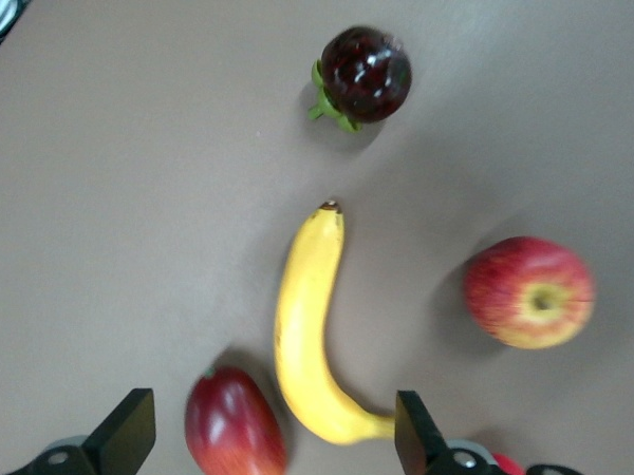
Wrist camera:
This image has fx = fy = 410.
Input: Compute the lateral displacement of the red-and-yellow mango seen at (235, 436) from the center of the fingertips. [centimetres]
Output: Roughly 3.7 centimetres left for the red-and-yellow mango seen at (235, 436).
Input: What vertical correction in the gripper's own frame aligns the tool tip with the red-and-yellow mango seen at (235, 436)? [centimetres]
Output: For the arm to point straight at the red-and-yellow mango seen at (235, 436), its up/down shift in the tool frame is 7.6 centimetres down.
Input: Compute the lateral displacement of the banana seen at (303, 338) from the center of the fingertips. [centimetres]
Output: Roughly 1.2 centimetres right for the banana seen at (303, 338).
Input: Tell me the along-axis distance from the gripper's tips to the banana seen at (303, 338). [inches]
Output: Around 5.0 inches to go.
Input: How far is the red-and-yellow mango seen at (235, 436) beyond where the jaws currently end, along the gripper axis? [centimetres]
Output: Looks like 12.0 centimetres.
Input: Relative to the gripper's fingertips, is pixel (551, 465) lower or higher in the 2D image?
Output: Pixel (551, 465) is lower in the 2D image.
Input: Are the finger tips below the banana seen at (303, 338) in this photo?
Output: Yes.
